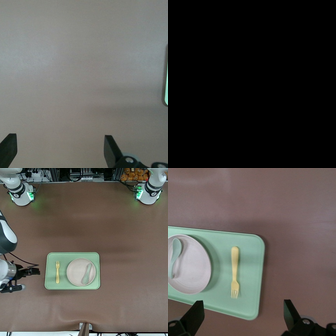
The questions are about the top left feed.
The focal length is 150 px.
In camera coordinates, the point at (39, 133) has a depth of 23.8 inches.
The camera sees the point at (148, 109) at a depth of 24.8 inches.
From the lens, the point at (112, 104) is about 24.3 inches away.
The direct distance between the point at (148, 109) and the point at (95, 41) works out to 13.8 inches.
In camera coordinates, the point at (112, 102) has a depth of 24.3 inches.
